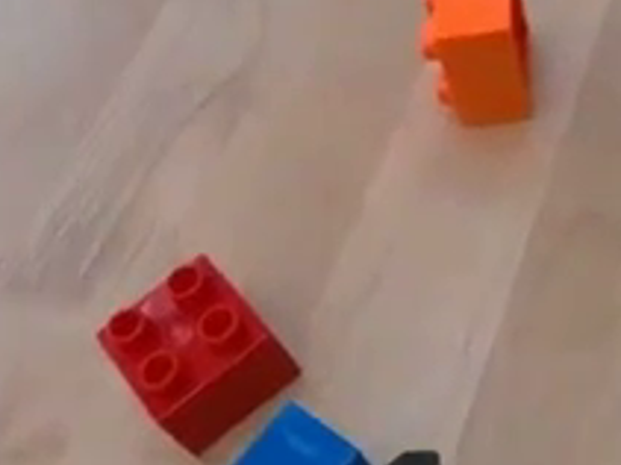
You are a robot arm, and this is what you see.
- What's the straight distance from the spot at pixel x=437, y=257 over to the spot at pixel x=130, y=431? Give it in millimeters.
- 84 mm
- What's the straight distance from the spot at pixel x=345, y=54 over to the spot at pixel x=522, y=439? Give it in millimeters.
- 135 mm
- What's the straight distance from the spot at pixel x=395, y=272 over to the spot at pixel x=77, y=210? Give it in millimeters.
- 98 mm
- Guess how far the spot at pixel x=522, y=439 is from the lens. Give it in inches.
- 7.8 in
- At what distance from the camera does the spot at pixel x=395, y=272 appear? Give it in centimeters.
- 23.6 cm
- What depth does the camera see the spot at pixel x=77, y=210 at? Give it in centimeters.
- 28.5 cm
